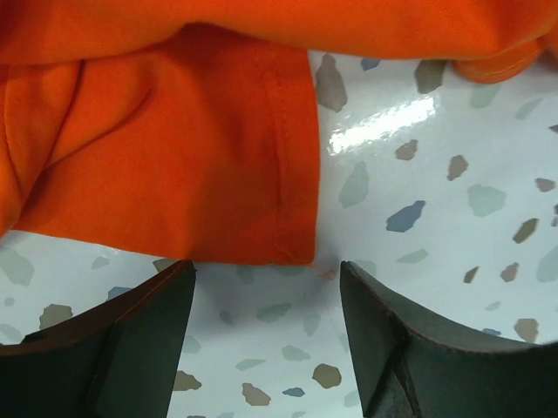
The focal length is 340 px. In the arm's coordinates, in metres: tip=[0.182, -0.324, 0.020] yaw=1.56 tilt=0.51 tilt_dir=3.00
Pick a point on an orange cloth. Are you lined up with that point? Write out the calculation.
Orange cloth: at (159, 130)
Going straight down, the gripper lands at: (265, 262)
Error right in the picture ≈ -0.040 m
Error up in the picture ≈ 0.059 m
Picture right, in the arm's axes = (cos(yaw), sin(yaw)) = (cos(1.56), sin(1.56)) = (0.011, 1.000)
Picture up, in the arm's axes = (-sin(yaw), cos(yaw)) = (-1.000, 0.011)
Move = error right * picture right + error up * picture up = -0.040 * (0.011, 1.000) + 0.059 * (-1.000, 0.011) = (-0.059, -0.039) m
Target = tip + move = (0.182, -0.324) + (-0.059, -0.039) = (0.123, -0.363) m
Distance to move = sqrt((-0.059)^2 + (-0.039)^2) = 0.071 m
Lined up (within 0.02 m)? 0.071 >= 0.02, so no
